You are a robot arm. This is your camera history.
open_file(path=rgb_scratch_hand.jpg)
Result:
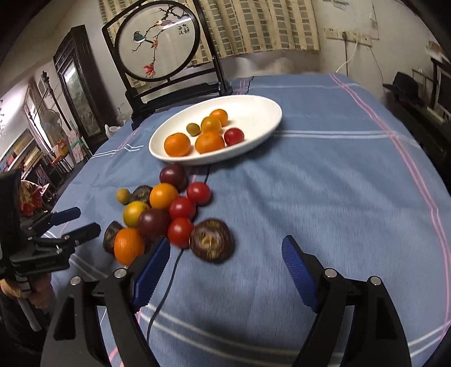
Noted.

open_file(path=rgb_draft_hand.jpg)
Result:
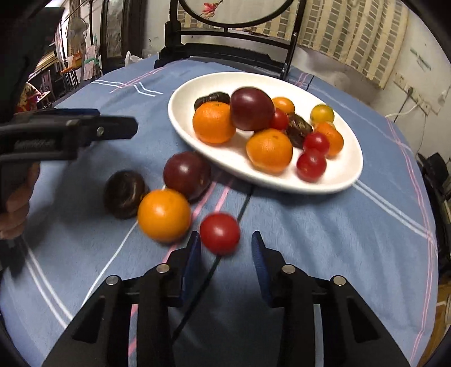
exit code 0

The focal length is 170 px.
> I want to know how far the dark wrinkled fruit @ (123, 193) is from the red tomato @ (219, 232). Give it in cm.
8.1 cm
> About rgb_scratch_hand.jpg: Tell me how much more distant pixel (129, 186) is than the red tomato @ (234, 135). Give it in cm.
3.8 cm
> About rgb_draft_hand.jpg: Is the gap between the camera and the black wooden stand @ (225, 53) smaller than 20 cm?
No
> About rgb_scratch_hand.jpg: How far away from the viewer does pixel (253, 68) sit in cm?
90.8 cm
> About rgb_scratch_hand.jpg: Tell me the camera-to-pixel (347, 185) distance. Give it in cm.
16.7 cm
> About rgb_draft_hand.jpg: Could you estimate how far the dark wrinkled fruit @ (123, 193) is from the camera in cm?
11.8 cm
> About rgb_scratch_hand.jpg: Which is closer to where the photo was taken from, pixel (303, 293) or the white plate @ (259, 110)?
Pixel (303, 293)
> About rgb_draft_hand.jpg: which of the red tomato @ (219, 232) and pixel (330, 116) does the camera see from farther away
Pixel (330, 116)
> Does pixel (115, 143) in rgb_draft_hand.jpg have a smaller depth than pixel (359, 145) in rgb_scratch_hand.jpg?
Yes
